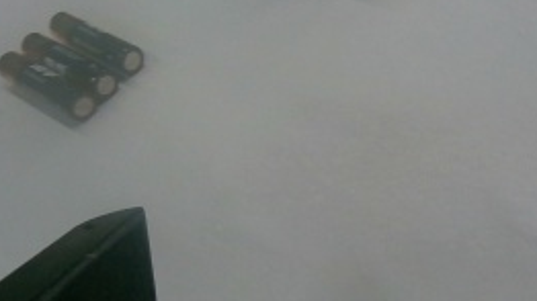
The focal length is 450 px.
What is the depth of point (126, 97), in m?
0.20
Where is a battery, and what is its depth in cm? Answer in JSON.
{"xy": [117, 54], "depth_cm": 20.3}
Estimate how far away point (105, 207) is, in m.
0.17
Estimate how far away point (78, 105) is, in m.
0.19
